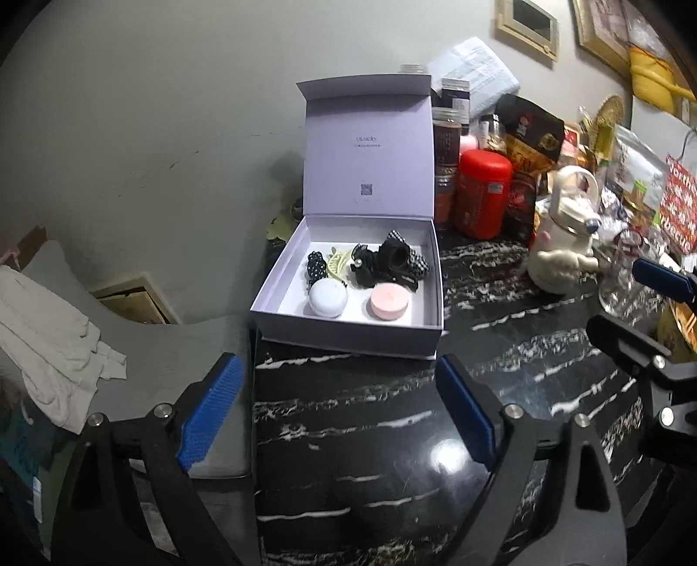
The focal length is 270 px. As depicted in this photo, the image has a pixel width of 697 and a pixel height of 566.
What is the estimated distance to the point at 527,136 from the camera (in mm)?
348

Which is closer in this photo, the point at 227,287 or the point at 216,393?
the point at 216,393

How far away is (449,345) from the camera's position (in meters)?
0.31

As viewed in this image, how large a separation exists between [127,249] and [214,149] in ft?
1.37

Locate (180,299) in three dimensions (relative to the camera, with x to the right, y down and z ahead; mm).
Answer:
(-513, 67, 754)

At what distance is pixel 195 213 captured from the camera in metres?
0.58

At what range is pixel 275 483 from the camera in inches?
8.08

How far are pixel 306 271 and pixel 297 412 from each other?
0.23 metres

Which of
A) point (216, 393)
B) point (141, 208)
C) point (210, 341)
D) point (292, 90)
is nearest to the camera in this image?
point (216, 393)

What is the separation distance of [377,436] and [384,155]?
406 millimetres

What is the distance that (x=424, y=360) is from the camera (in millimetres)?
298

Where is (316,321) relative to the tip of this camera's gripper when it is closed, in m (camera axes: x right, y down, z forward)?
(-0.025, 0.012, 0.162)

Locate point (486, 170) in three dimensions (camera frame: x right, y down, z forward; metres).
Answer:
(0.244, -0.180, 0.370)

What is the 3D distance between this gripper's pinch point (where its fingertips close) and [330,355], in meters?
0.20

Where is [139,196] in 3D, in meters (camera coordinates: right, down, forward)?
(-0.513, -0.211, 0.522)

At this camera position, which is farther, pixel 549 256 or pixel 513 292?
pixel 513 292

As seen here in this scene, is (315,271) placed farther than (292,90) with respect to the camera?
No

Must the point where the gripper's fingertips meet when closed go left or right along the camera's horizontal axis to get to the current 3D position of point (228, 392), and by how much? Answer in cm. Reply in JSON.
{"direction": "left", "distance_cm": 4.7}

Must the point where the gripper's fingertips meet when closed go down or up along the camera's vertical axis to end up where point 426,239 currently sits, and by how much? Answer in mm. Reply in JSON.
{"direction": "up", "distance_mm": 102}

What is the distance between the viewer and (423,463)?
207 millimetres

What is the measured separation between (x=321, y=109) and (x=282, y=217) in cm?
25.9

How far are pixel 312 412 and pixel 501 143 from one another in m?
0.54

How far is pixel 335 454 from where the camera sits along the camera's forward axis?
0.23 m

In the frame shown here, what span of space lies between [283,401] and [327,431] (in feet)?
0.21

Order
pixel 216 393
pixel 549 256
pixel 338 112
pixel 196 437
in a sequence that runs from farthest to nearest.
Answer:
pixel 338 112 > pixel 549 256 > pixel 216 393 > pixel 196 437

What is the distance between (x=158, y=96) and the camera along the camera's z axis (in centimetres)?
38.3

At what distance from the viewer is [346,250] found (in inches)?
17.12
